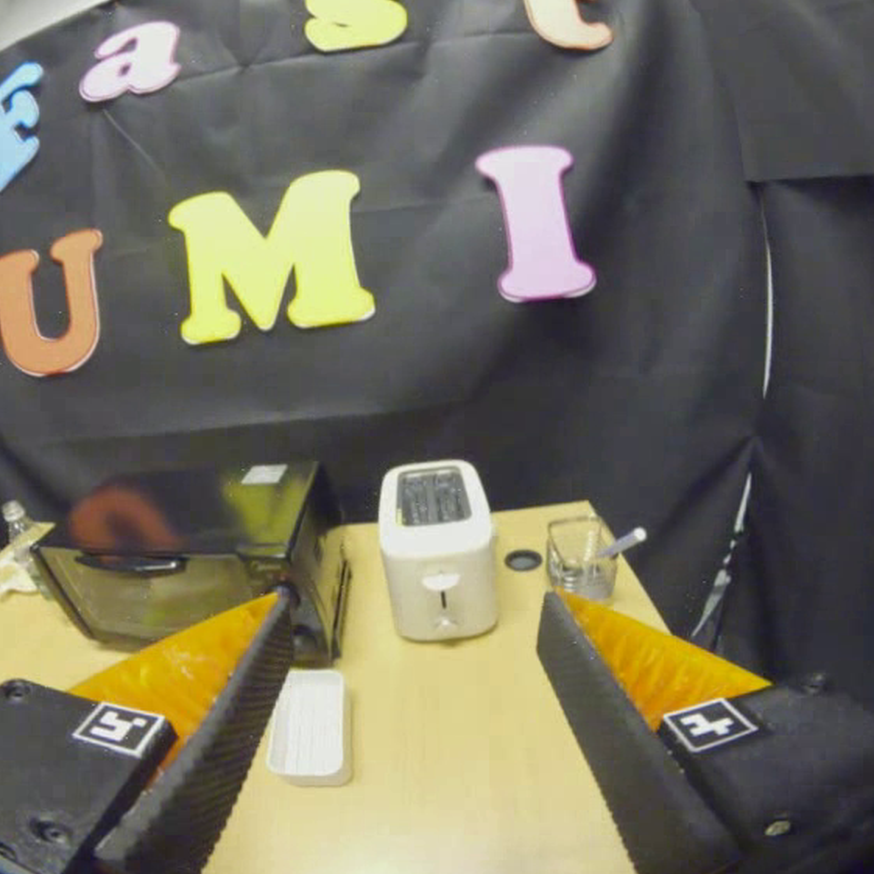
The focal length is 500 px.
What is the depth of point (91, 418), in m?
0.910
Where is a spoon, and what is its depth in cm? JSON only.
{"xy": [633, 539], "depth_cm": 49.3}
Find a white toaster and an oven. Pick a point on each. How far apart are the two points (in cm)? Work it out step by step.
White toaster: at (440, 546), depth ≈ 51.4 cm
Oven: at (187, 546), depth ≈ 48.0 cm
Offset in the image plane ≈ 26.9 cm
Depth offset = 51.4 - 48.0 = 3.4 cm
Straight-line distance = √(offset in the image plane² + depth offset²) = √(26.9² + 3.4²) = 27.1 cm
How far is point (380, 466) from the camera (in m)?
0.915
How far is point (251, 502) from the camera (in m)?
0.568
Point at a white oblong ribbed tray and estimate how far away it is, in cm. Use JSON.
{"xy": [307, 728], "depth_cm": 41.1}
